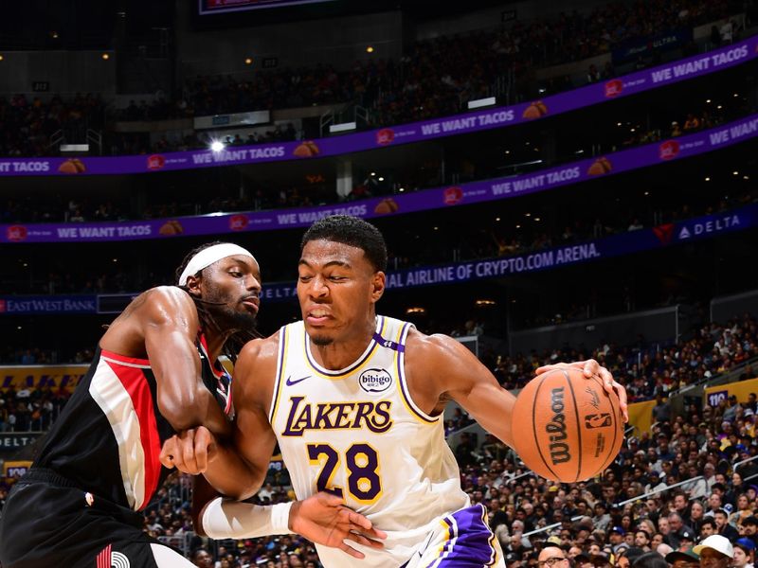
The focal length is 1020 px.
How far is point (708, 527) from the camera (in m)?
11.414
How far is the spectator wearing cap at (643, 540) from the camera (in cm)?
1175.8
